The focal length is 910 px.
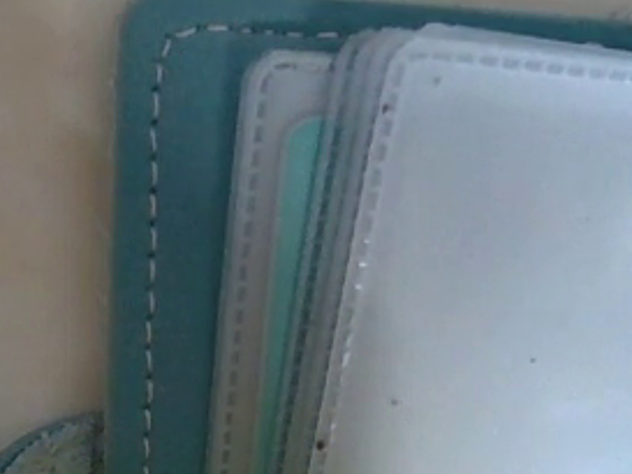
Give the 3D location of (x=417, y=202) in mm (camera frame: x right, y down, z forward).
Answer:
(9, -3, 80)

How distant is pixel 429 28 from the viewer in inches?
3.16

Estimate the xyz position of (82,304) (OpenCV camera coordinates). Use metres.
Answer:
(-0.022, 0.006, 0.086)

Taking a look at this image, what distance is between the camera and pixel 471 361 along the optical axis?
8.7 cm

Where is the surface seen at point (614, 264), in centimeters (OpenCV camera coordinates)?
(2.8, 0.3, 8.7)

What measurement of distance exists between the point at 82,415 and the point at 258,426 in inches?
0.71

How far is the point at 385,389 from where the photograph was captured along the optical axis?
0.09 metres

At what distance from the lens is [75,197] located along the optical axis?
0.08 metres

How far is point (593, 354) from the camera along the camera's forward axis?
0.09 metres

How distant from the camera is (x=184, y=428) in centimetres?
8.5

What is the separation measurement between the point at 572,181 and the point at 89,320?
0.153 feet

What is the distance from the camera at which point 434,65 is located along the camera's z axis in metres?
0.08

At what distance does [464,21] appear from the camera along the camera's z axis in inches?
3.53

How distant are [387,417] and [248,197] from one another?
2.5 cm

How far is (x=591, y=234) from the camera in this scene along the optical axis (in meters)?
0.09

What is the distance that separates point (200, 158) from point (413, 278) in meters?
0.02
